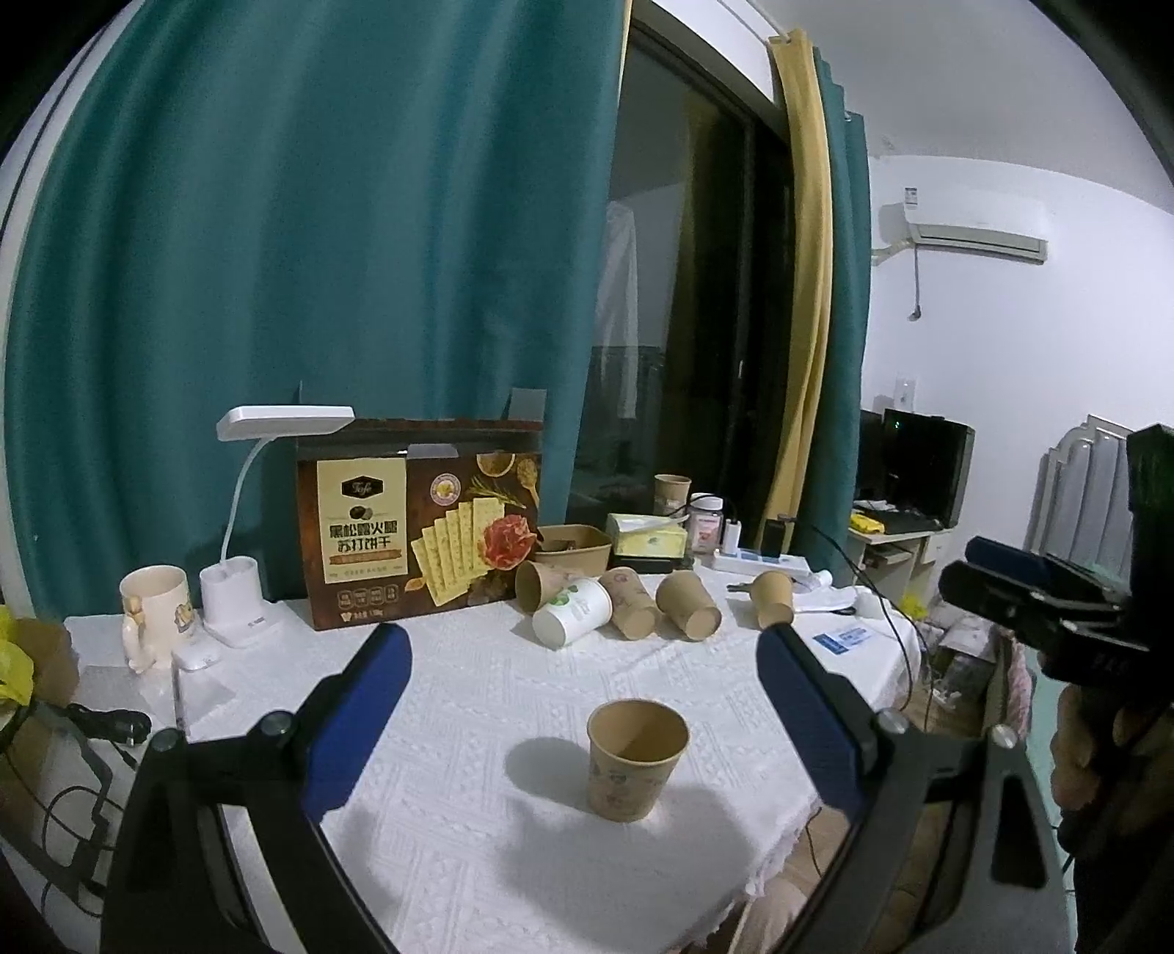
Which way, right or left in the image, would the white cup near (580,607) be shoved if the white desk lamp were pushed straight into it?
Answer: right
To keep a tool well away from the white desk lamp, on which side of the white cup should it wait, right or left in the image?
Answer: right
